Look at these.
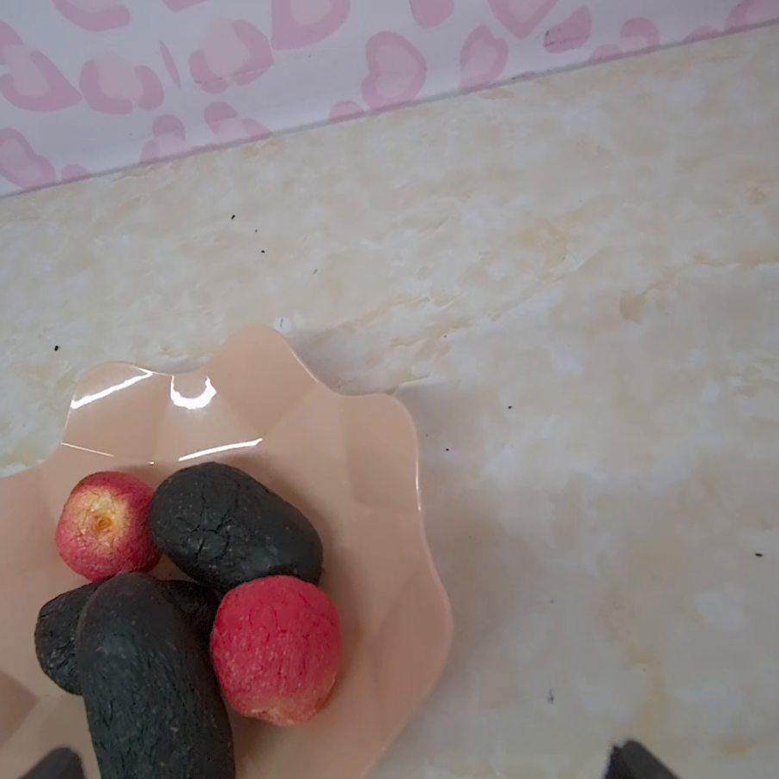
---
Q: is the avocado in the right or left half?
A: left
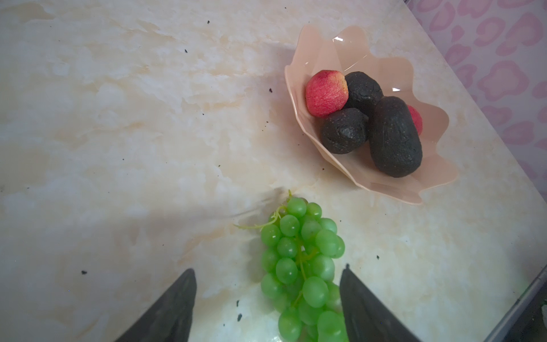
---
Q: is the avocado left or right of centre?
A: right
